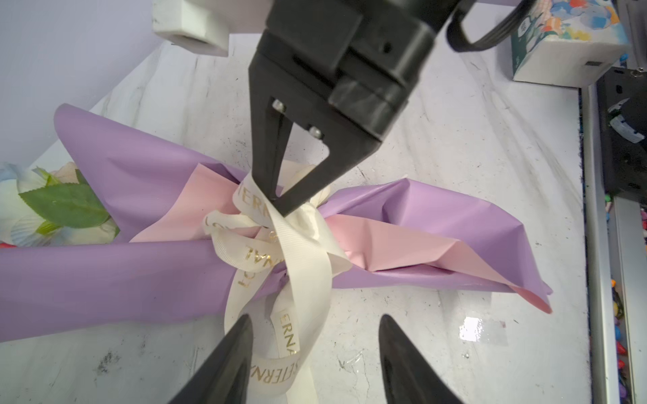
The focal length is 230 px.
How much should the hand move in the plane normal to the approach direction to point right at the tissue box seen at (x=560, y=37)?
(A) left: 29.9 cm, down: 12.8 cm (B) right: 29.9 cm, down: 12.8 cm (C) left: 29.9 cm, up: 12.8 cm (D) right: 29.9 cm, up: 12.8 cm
(D)
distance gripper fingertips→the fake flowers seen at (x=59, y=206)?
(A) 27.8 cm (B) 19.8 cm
(A)
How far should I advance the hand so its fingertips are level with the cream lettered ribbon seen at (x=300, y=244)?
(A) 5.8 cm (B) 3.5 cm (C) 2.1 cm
(B)
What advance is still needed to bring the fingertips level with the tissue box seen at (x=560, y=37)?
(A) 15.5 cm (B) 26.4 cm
(B)
